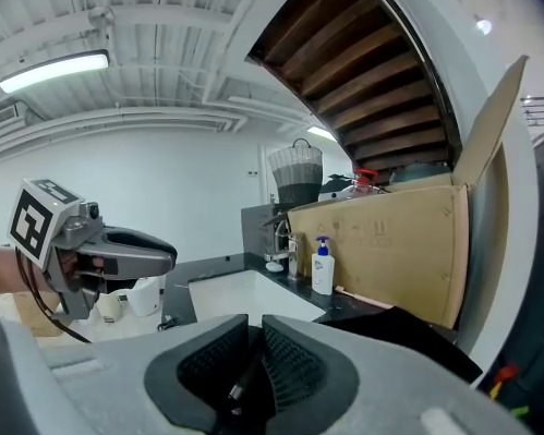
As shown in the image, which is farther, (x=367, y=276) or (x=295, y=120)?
(x=295, y=120)

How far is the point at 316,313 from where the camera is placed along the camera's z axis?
37.3cm

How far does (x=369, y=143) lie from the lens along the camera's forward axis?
1967mm

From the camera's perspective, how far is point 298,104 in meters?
2.481

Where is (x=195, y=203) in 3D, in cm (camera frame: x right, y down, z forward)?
(-115.0, -23.0, 236.0)

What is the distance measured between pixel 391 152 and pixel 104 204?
381.5 cm

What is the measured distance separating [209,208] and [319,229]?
7.454ft

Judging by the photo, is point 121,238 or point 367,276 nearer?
point 121,238

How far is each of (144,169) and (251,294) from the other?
2.416 metres

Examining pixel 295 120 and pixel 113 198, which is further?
pixel 295 120

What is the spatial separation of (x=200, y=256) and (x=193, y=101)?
239.3 cm

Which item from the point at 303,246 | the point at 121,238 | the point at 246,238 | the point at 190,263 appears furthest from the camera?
the point at 246,238

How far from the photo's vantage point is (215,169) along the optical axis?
2.534 m

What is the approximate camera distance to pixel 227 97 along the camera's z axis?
2.053 m

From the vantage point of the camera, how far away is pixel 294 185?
3.955ft

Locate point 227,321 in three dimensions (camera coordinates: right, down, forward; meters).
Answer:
(-0.027, 0.064, 0.088)

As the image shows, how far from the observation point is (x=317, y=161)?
48.13 inches

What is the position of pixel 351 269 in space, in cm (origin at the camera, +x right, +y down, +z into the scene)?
(22.4, 14.1, 42.9)

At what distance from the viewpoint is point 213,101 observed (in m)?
1.873

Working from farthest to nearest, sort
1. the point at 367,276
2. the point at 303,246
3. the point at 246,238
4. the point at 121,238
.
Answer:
the point at 246,238 > the point at 303,246 > the point at 367,276 > the point at 121,238

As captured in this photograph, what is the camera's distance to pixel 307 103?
174.7 cm

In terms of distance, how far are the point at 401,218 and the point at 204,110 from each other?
2.539 meters

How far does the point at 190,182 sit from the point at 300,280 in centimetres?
232.7
